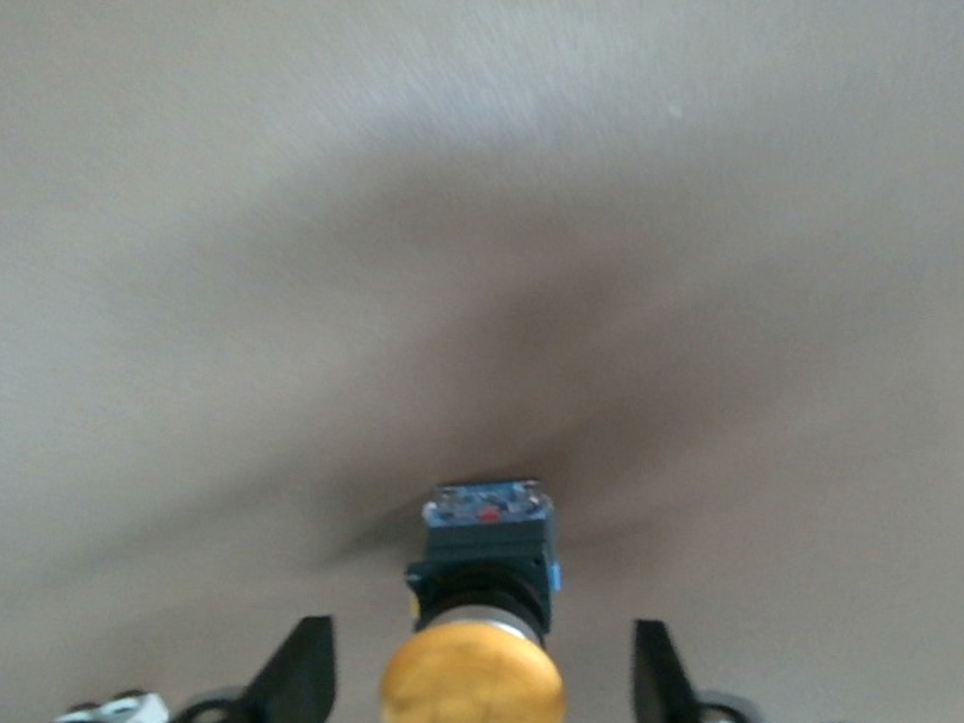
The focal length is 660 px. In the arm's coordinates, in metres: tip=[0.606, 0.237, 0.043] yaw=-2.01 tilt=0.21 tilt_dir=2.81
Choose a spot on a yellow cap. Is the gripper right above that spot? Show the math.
Yellow cap: pixel (472, 689)
Where the gripper would land: (488, 649)
Gap right in the image: about -0.001 m
Gap up in the image: about 0.017 m (measured in the arm's xy plane; from this camera angle, the point appears below the landing spot)
Image right, in the arm's axes = (cos(yaw), sin(yaw)) = (cos(-2.01), sin(-2.01)) = (-0.425, -0.905)
Image up, in the arm's axes = (-sin(yaw), cos(yaw)) = (0.905, -0.425)
Move = gap right * image right + gap up * image up = -0.001 * (-0.425, -0.905) + 0.017 * (0.905, -0.425) = (0.016, -0.006) m
Target = tip + move = (0.606, 0.237) + (0.016, -0.006) = (0.622, 0.231) m
Length of the move = sqrt(0.016^2 + (-0.006)^2) = 0.017 m
Lined up (within 0.02 m)? 0.017 < 0.02, so yes
